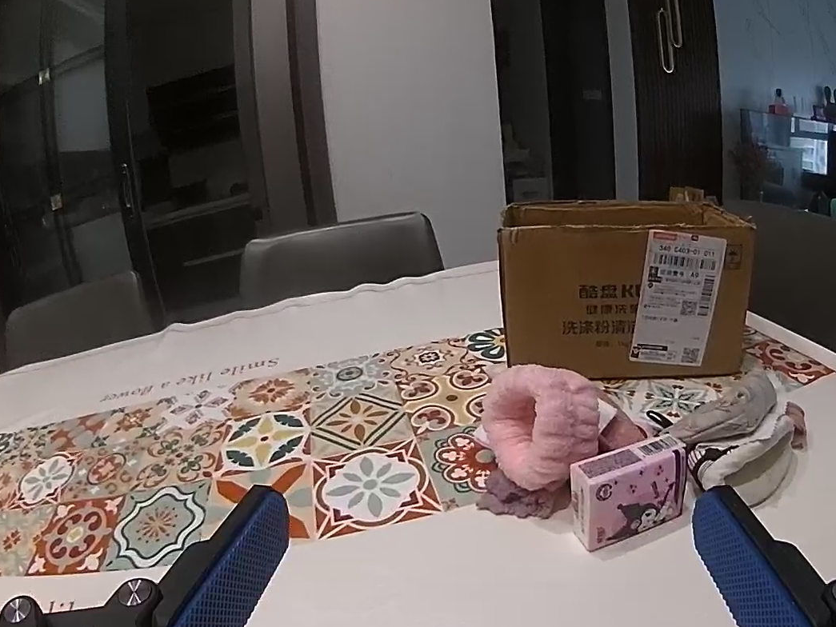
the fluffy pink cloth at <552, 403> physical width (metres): 0.08
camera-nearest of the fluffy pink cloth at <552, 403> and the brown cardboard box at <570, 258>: fluffy pink cloth
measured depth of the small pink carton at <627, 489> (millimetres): 268
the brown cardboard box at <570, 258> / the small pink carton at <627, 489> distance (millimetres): 216
